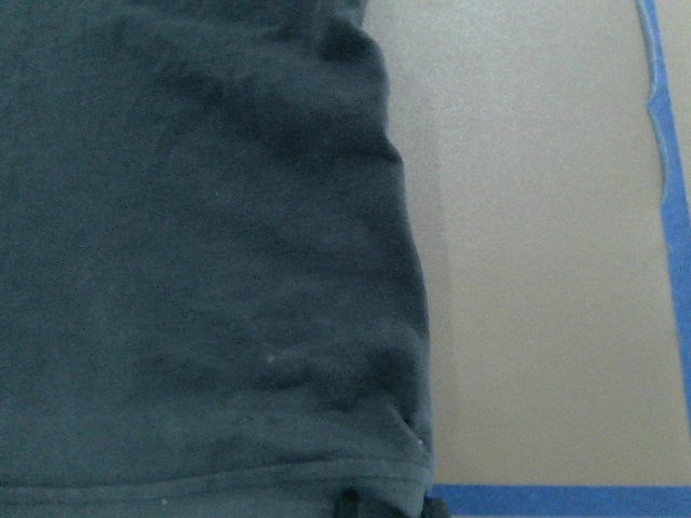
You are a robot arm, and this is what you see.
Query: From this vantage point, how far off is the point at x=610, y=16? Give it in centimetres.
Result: ~20.4 centimetres
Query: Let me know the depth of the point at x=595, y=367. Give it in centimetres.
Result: ~17.4 centimetres
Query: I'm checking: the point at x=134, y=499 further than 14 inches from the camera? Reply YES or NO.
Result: NO
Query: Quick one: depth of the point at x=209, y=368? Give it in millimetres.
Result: ~183 millimetres
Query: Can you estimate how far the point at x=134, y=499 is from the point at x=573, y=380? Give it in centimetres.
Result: ~15.8 centimetres
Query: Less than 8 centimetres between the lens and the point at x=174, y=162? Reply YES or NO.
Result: NO
